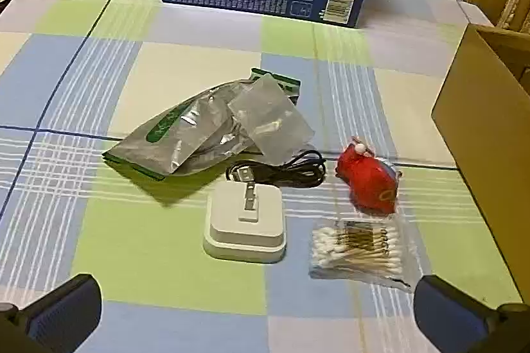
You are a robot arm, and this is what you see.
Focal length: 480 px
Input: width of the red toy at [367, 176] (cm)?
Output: 4.5 cm
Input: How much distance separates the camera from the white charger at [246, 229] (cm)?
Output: 35.7 cm
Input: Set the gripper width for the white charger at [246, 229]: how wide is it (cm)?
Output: 6.1 cm
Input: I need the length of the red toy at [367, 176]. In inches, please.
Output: 2.7 in
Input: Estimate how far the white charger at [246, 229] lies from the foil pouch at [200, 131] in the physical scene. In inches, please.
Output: 4.1 in
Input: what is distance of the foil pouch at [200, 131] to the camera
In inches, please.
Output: 16.3 in
